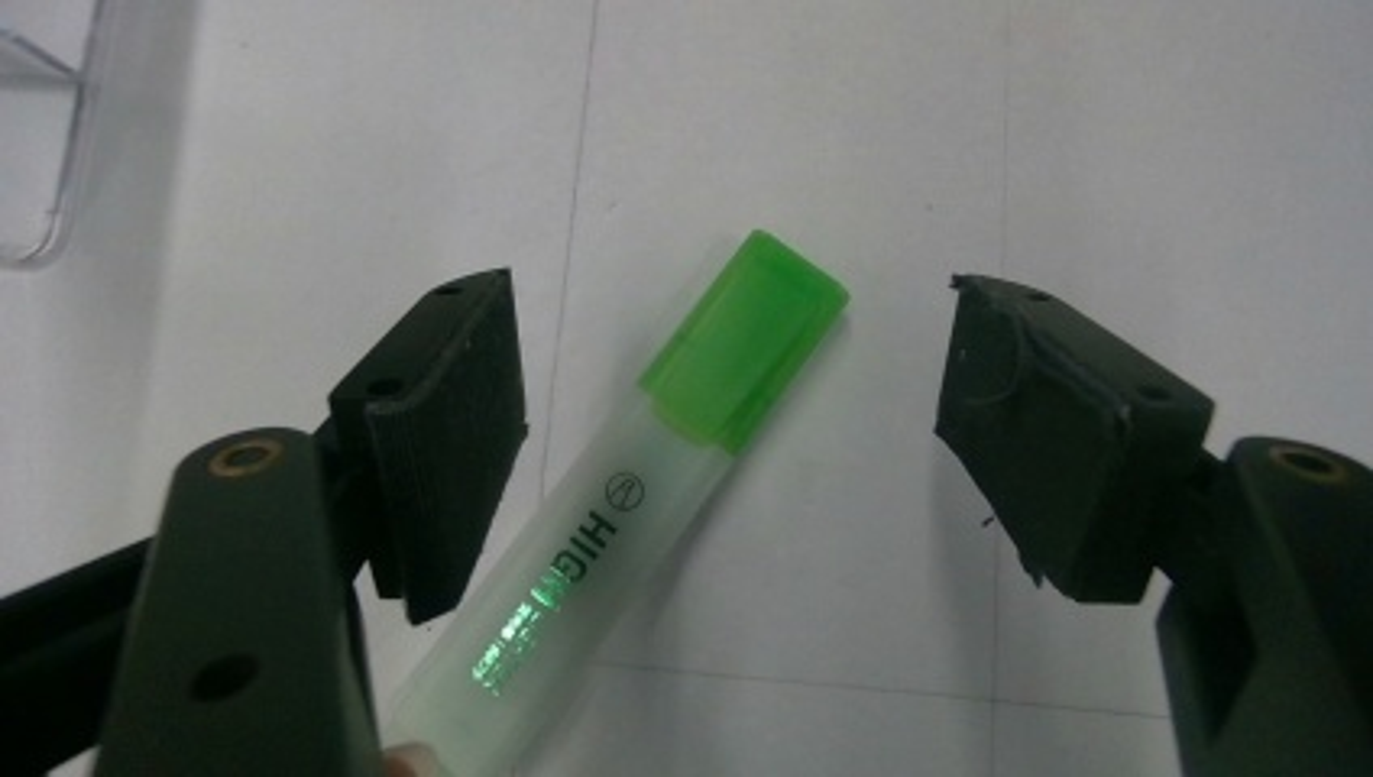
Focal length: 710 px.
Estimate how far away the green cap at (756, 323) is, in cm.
13.7
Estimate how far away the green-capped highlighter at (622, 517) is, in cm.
13.7
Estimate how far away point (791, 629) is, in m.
0.140
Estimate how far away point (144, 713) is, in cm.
4.9
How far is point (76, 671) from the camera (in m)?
0.065
